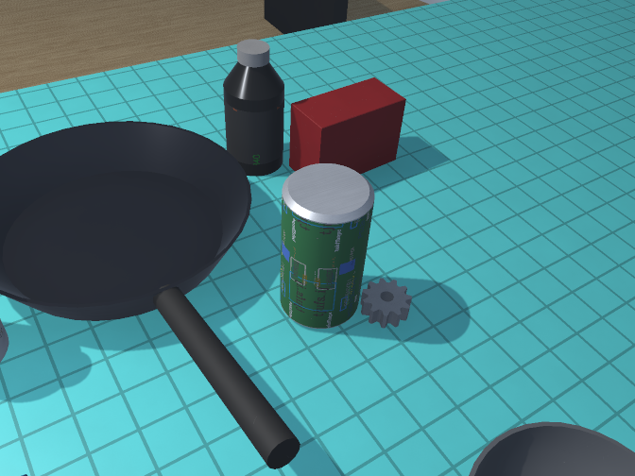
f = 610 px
Query: Hey, which is nearer the camera, the point at (79, 222) or the can seen at (323, 244)?
Result: The can seen at (323, 244).
Query: Hey, which is nearer the camera, the block seen at (347, 127) or the gear seen at (386, 302)?
Result: The gear.
Query: Hey, which is nearer the camera, the point at (153, 380) or the pan seen at (120, 240)?
Result: The point at (153, 380).
Query: Hey, which is nearer the camera, the point at (44, 67) or the point at (238, 65)?
Result: The point at (238, 65).
Query: Hey, which is nearer the camera, the point at (449, 431) or the point at (592, 244)?
Result: The point at (449, 431).
